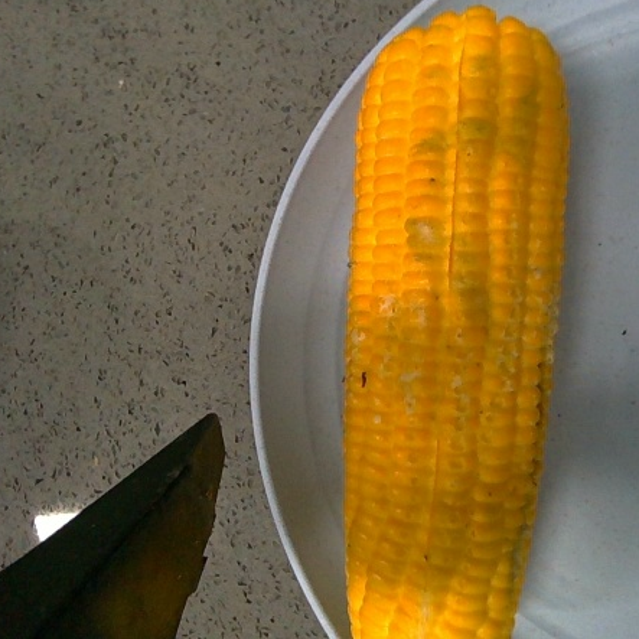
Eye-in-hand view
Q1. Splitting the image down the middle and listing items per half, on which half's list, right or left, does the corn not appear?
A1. left

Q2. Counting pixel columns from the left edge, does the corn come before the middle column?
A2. no

